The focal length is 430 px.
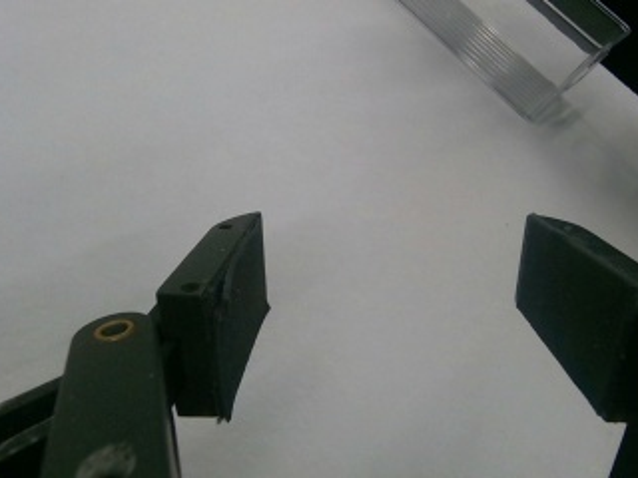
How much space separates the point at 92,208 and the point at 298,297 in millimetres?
88

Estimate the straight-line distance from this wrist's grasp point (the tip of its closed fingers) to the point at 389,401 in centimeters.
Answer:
9.1

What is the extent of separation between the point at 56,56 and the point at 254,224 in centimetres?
17.1

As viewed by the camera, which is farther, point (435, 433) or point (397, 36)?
point (397, 36)

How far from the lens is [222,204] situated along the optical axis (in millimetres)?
197

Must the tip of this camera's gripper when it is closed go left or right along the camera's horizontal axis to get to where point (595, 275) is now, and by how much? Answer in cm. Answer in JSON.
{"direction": "right", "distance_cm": 3.5}

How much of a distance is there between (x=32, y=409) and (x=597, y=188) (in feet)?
1.25

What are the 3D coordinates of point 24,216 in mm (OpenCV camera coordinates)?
(-106, -8, 164)

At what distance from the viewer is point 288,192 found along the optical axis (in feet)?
0.70

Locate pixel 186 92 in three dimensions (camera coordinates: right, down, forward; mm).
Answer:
(-68, -75, 227)

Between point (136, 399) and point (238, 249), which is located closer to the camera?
point (136, 399)

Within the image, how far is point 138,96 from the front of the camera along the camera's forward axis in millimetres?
213

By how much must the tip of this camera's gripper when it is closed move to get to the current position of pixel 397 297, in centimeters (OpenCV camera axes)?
(2.0, 2.6, 9.3)

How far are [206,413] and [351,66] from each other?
26.6cm

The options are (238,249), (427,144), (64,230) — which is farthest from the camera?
(427,144)

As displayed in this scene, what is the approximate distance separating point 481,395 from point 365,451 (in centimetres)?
6.4

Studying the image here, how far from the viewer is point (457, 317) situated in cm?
21.0

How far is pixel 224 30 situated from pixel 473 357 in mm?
233

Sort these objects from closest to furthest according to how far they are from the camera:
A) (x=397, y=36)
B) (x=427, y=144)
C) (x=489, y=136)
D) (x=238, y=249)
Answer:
(x=238, y=249) < (x=427, y=144) < (x=489, y=136) < (x=397, y=36)

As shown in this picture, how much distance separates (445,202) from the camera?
25.4 centimetres

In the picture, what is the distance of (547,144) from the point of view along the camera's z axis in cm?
33.7

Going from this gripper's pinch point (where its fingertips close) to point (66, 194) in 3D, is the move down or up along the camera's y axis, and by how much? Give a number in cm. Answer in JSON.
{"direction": "up", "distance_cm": 1.9}

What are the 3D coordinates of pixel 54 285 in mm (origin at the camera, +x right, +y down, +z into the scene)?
(-91, 16, 155)

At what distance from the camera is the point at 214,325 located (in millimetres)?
74

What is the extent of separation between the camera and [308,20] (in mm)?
304

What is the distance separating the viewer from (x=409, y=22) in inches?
14.15

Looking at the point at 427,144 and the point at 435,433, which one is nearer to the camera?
the point at 435,433
